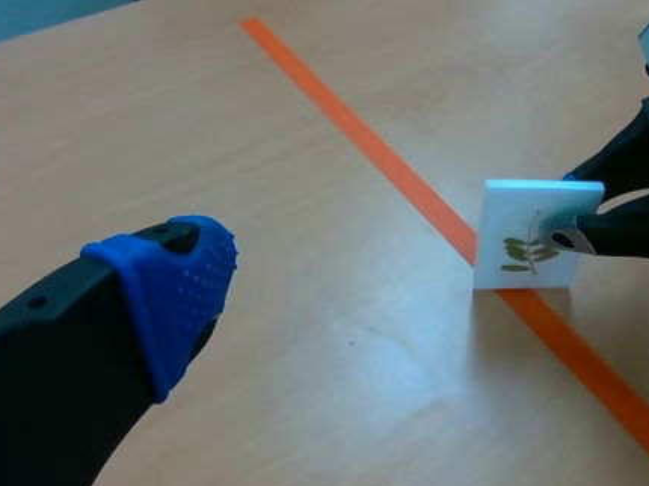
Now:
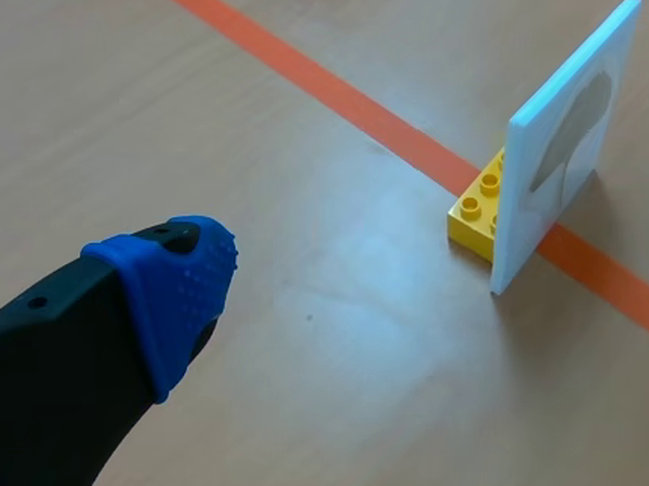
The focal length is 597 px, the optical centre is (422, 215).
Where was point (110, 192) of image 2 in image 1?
[226, 222]
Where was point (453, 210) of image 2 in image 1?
[473, 282]
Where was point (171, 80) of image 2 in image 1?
[286, 147]
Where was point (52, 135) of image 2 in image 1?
[192, 171]
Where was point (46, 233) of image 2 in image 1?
hidden
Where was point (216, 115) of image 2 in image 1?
[314, 180]
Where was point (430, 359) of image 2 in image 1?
[435, 393]
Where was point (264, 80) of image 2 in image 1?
[355, 161]
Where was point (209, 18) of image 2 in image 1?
[322, 106]
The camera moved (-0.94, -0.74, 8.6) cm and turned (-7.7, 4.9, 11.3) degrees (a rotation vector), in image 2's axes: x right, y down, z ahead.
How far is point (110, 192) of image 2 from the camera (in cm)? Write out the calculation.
Match in image 1: (226, 222)
Lens distortion: small
With the camera's turn undone = (226, 222) rotated by (7.7, -4.9, -11.3) degrees = (165, 186)
Shift in x = 165 − 110 = 55 px
Pixels from centre = 165 − 422 = -257 px
Depth = (focal length × move right − pixels from centre × move ahead) ÷ shift = (597 × (-0.94) − (-257) × 8.6) ÷ 55 = (-561.18 − (-2210.2)) ÷ 55 = 1649.02 ÷ 55 = 30.0 cm
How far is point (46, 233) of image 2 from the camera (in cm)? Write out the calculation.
Match in image 1: hidden, so can't triangulate
Depth by eye ≈ 27.9 cm
